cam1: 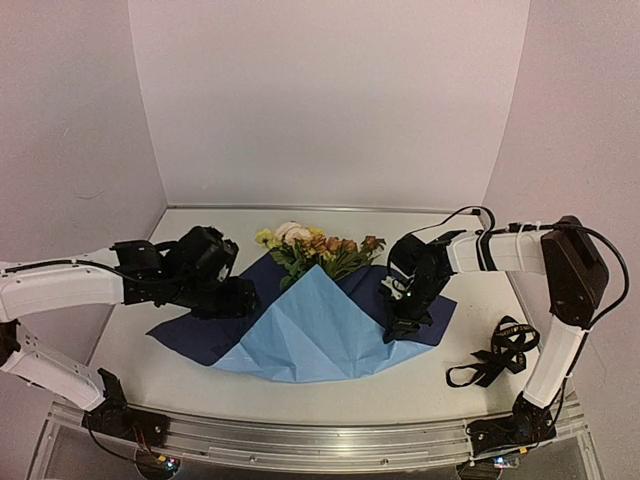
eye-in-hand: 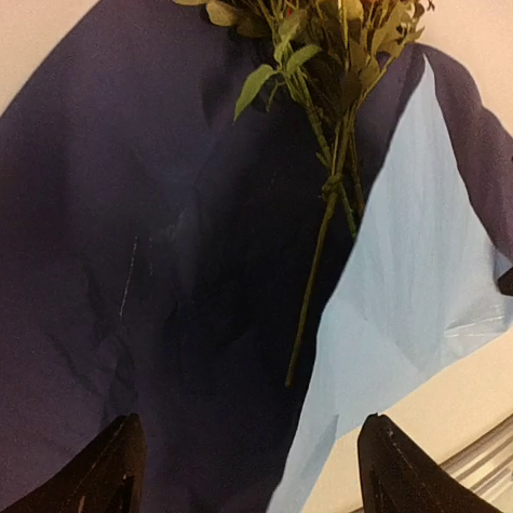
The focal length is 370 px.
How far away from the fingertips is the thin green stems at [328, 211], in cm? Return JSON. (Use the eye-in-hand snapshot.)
{"value_cm": 20.4}
